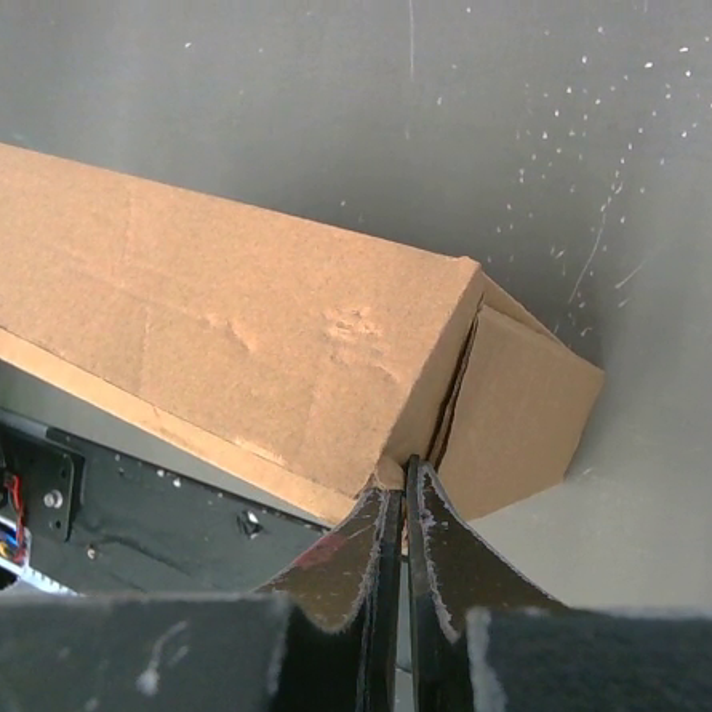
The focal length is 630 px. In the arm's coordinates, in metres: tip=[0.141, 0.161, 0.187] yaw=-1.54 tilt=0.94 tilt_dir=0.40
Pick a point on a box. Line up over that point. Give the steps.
Box: pixel (306, 356)
Where the gripper would land: (453, 460)
Gap right in the picture ≈ -0.017 m
Gap up in the picture ≈ 0.027 m
Picture right, in the arm's axes = (cos(yaw), sin(yaw)) = (cos(-1.54), sin(-1.54)) = (0.031, -1.000)
Picture up, in the arm's axes = (-sin(yaw), cos(yaw)) = (1.000, 0.031)
Move = gap right · picture right + gap up · picture up = -0.017 · (0.031, -1.000) + 0.027 · (1.000, 0.031) = (0.026, 0.018) m
New position = tip + move = (0.141, 0.161) + (0.026, 0.018) = (0.167, 0.179) m
Length of the move = √(0.026² + 0.018²) = 0.032 m
Lined up before moving (within 0.02 m)? 0.032 ≥ 0.02, so no
